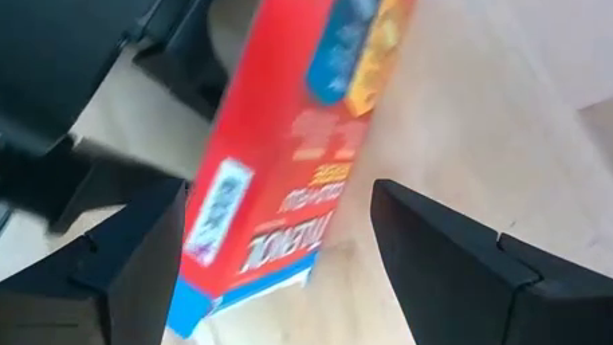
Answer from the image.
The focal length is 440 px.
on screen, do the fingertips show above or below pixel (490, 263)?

above

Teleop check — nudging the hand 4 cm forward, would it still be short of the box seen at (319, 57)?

no

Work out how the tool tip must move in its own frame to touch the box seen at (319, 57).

right 0.9 cm / up 3.3 cm / forward 2.2 cm

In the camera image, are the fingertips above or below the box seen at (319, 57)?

below

